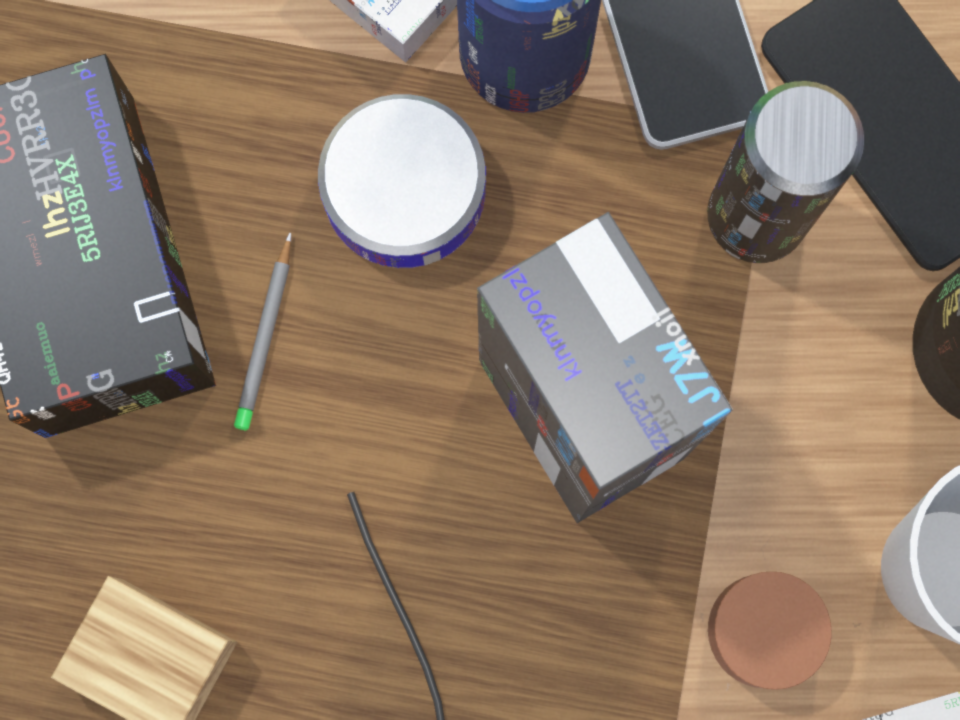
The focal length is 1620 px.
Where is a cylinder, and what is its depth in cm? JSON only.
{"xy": [769, 630], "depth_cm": 78.3}
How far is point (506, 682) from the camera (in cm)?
80.5
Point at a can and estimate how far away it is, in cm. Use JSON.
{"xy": [402, 180], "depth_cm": 81.6}
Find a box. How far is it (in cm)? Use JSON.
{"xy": [87, 258], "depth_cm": 77.8}
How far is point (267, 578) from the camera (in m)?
0.81
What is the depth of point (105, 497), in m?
0.82
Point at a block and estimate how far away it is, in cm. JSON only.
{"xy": [143, 656], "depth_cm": 77.6}
